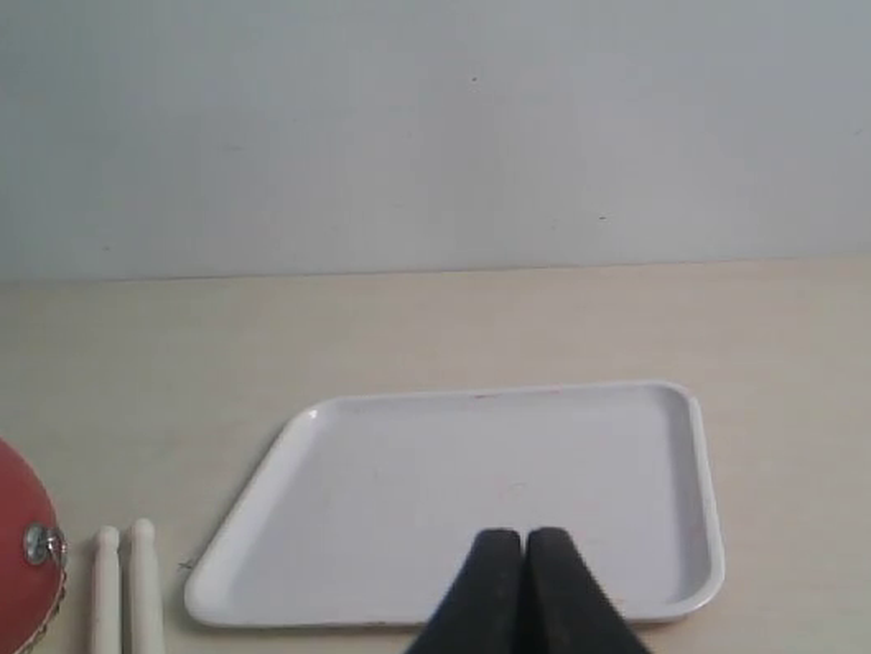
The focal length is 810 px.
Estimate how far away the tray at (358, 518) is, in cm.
44.1
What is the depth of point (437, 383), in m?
0.568
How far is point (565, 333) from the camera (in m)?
0.605
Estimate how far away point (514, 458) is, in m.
0.472
